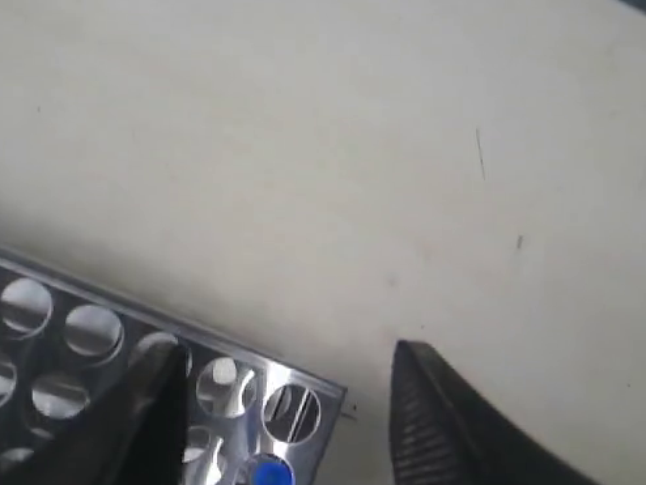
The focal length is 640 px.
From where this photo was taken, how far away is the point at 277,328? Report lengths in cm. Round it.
33 cm or so.

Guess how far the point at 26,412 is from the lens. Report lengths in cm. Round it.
Its depth is about 22 cm.

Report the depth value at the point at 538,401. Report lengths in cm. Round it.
Maybe 37 cm.

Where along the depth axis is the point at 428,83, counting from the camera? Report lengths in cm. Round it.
It's 37 cm away.

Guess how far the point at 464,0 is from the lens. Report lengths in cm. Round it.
The depth is 38 cm.

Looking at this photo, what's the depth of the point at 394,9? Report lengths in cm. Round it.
Its depth is about 36 cm.

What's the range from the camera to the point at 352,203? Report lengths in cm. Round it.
It's roughly 35 cm from the lens.

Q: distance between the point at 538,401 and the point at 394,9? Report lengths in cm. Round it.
Just about 23 cm.

